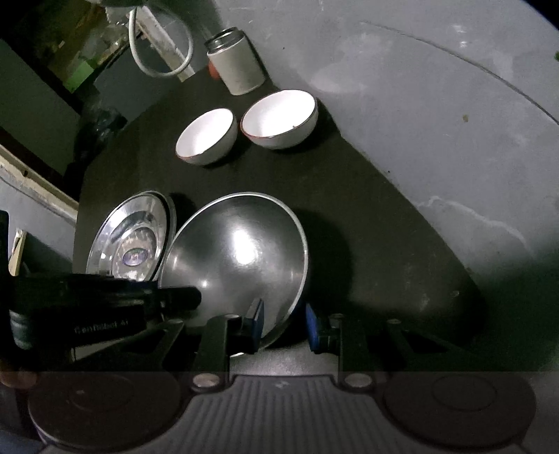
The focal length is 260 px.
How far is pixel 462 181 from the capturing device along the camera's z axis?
0.401 feet

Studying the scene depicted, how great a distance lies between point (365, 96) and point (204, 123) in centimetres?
22.6

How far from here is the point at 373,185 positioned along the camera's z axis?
223mm

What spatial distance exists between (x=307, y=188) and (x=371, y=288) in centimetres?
11.3

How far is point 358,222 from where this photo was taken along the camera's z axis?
0.696ft

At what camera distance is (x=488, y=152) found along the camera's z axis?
0.088 m

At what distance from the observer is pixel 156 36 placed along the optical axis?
54.9 centimetres

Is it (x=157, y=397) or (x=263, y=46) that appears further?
(x=263, y=46)

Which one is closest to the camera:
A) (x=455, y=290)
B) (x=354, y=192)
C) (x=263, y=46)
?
(x=455, y=290)

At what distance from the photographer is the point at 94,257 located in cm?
28.8

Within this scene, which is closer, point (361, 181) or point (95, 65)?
point (361, 181)

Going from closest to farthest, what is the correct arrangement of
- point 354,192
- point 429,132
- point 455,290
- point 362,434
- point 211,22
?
point 362,434, point 429,132, point 455,290, point 354,192, point 211,22

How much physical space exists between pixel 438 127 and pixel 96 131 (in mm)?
1918

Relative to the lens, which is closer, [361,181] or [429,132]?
[429,132]

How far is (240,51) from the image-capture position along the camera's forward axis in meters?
0.304

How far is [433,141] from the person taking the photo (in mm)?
127

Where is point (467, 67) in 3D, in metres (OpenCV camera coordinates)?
(0.074, -0.069, 0.067)

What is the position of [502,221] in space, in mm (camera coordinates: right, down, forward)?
(118, -10, 103)

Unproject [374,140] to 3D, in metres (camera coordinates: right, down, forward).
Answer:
(0.077, -0.085, 0.201)

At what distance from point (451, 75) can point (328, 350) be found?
12.8cm

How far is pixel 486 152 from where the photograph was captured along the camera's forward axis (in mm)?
89

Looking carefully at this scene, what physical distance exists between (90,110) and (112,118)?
28.8 centimetres

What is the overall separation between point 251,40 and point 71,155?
1887 mm
